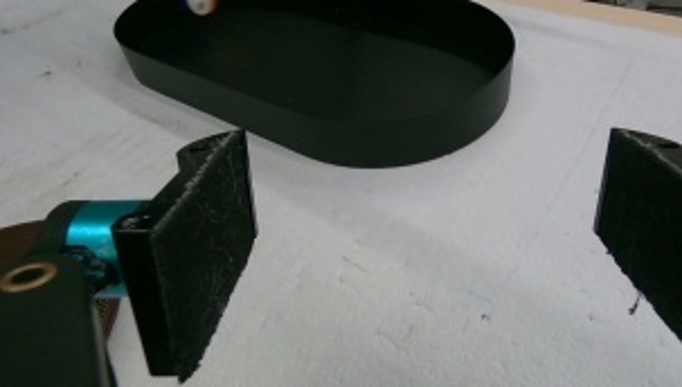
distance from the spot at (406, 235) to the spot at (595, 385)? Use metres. Around 0.094 m, point to point.
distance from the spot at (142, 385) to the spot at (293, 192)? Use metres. Around 0.106 m, point to point.
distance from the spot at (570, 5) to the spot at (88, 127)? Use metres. Around 0.365 m, point to point.
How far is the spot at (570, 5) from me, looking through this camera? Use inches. The depth is 14.9 in.
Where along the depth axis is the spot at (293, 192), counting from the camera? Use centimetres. Roughly 24.8 cm from the viewpoint.
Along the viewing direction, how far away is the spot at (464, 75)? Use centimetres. Roughly 30.2 cm.
